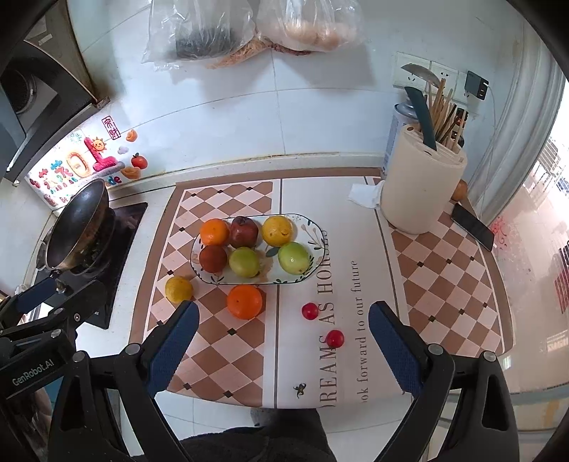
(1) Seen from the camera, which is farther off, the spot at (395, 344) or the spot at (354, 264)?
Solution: The spot at (354, 264).
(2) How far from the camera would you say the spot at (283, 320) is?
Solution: 37.8 cm.
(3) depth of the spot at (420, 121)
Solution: 28.2 cm.
